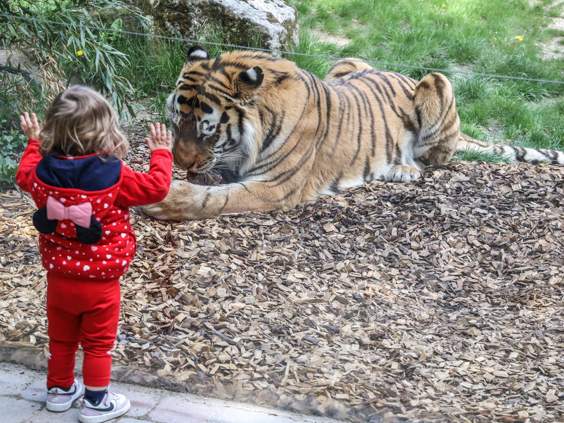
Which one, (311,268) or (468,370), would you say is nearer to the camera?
(468,370)

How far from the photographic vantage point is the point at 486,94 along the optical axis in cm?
696

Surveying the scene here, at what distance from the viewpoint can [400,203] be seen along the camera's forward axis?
464 centimetres

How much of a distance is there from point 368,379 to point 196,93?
2.34 meters

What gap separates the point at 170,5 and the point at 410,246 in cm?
368

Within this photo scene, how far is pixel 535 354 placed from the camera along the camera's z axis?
3.15m

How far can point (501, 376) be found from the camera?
117 inches

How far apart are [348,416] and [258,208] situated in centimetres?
198

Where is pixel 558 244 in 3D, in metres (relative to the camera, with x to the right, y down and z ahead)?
(1.89, 0.23, 4.21)

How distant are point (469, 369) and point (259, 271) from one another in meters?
1.29

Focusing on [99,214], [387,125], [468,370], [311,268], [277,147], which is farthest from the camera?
[387,125]

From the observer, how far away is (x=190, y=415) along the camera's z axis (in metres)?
2.55

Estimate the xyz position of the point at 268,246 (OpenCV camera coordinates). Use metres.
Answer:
(-0.09, 0.22, 3.91)

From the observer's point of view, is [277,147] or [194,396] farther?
[277,147]

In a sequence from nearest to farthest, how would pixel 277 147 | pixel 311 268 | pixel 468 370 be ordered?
1. pixel 468 370
2. pixel 311 268
3. pixel 277 147

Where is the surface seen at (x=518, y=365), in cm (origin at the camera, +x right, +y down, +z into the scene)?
(118, 77, 306)

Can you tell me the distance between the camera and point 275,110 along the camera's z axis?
443cm

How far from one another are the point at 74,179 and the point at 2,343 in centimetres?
111

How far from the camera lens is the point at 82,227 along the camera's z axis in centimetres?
230

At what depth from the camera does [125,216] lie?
2.47 meters

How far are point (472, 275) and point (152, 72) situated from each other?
378cm

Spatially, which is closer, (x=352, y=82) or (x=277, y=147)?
(x=277, y=147)

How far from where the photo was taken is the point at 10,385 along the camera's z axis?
270 centimetres
